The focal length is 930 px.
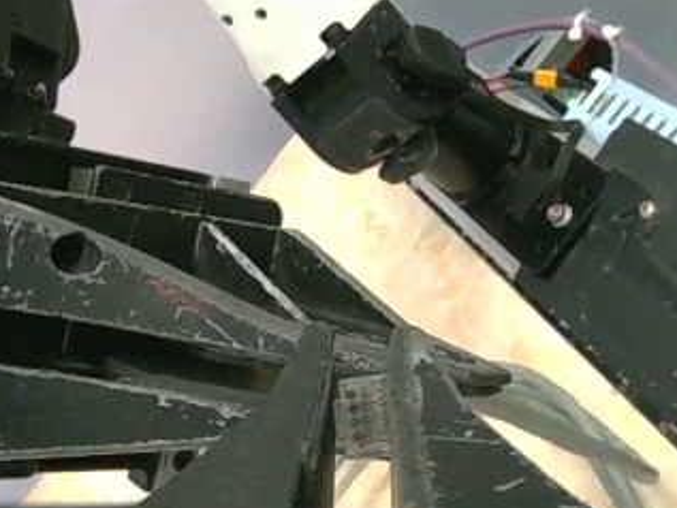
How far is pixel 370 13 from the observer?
47.8cm

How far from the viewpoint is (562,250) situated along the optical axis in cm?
50.6

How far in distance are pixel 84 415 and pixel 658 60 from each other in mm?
439

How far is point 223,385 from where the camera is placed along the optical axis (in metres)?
0.171

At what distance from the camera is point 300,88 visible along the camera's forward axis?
0.485 m

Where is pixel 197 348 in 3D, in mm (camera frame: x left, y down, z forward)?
(25, 17, 169)

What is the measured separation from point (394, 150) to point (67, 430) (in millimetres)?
361

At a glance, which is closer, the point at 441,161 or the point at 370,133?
the point at 370,133

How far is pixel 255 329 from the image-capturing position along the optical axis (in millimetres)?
166

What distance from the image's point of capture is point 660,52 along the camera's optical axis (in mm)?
518

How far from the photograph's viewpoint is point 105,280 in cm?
16.8

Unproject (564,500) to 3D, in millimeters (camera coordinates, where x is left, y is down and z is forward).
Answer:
(-20, 22, 81)

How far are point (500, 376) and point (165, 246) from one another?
3.01 inches

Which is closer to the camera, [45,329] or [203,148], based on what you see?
[45,329]

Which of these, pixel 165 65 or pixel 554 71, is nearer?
pixel 554 71

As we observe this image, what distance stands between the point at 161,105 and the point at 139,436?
0.679 meters

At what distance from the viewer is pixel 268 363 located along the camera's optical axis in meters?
0.166

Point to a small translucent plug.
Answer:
[366, 408]
